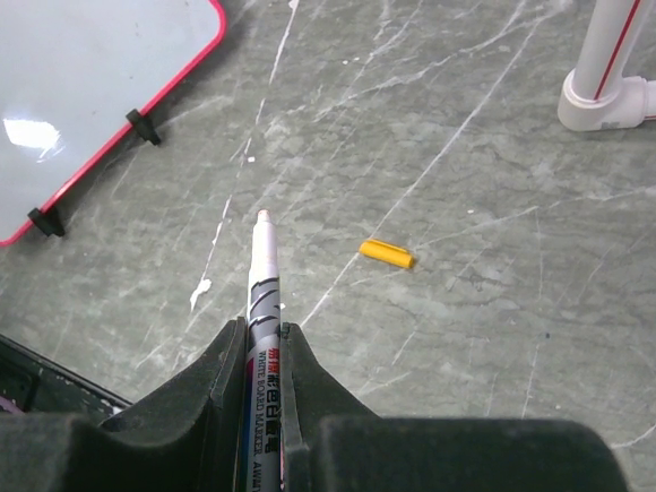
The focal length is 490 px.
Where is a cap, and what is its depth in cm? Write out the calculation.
Pixel: (387, 252)
Opposite edges: (361, 244), (416, 262)
Apparent size = √((416 − 361)² + (262 − 244)²) = 58 px
Real size ≈ 4.6 cm
Distance = focal length × real size ÷ apparent size = 490 × 4.6 ÷ 58 = 38.9 cm
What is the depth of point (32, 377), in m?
0.51
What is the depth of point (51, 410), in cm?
50.2
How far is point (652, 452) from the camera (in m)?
0.31
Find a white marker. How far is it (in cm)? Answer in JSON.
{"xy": [261, 295], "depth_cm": 14.8}
